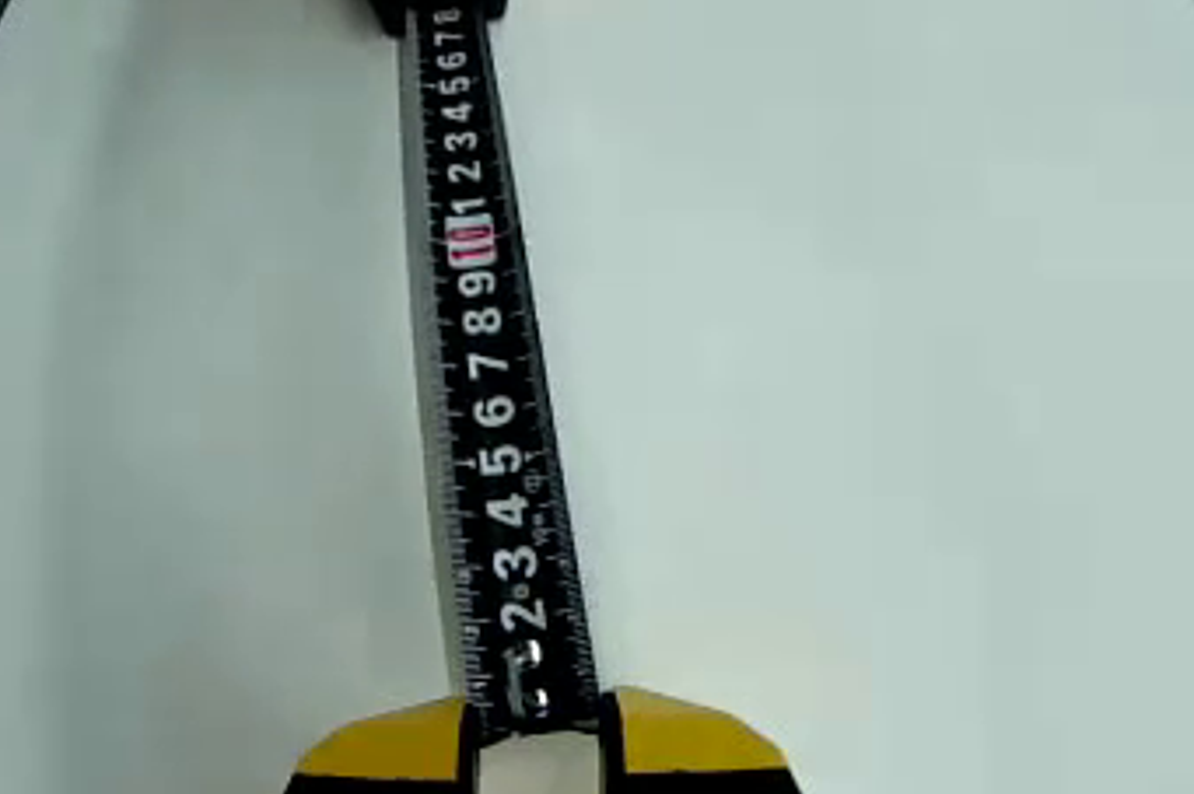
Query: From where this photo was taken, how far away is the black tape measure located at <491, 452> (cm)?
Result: 13.8
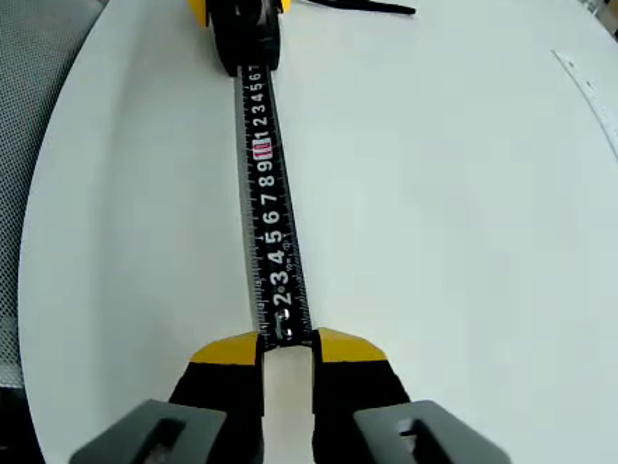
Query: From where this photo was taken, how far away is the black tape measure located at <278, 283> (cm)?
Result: 12.8
